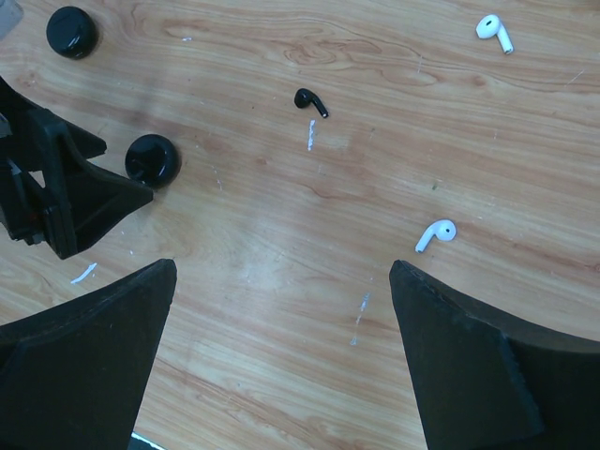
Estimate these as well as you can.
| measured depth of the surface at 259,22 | 32.6cm |
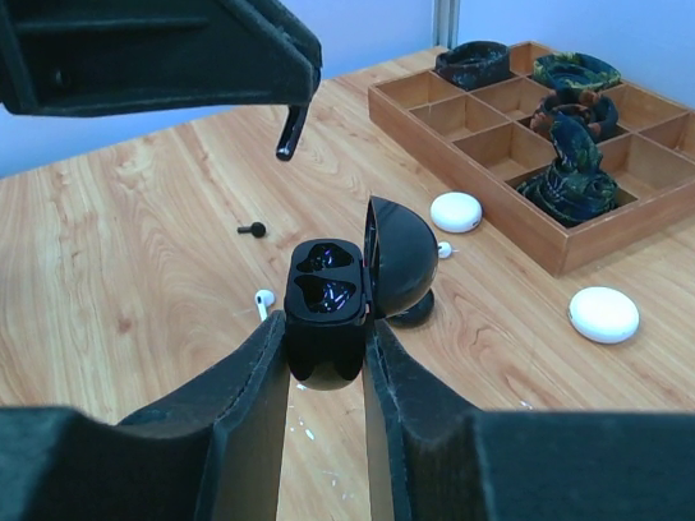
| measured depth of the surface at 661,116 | 55.1cm |
